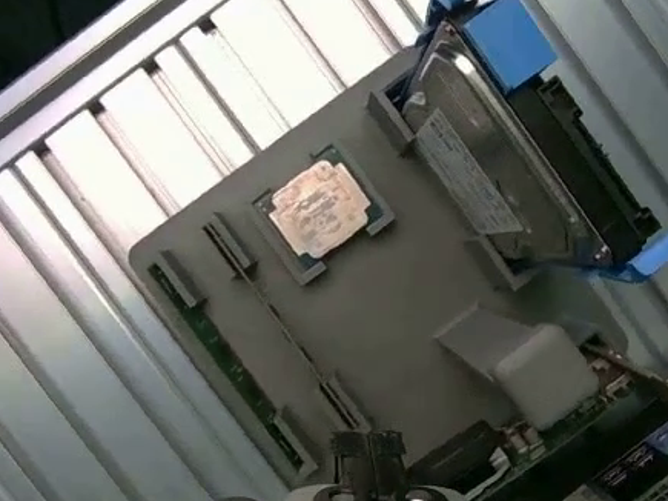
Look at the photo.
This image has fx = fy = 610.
Q1. Across, is the square silver processor chip seen at <321, 206> bigger than 12 centimetres?
A1. No.

Q2. Need to know the nearer one: the square silver processor chip seen at <321, 206> or the hard drive seen at <547, 199>.
A2. The hard drive.

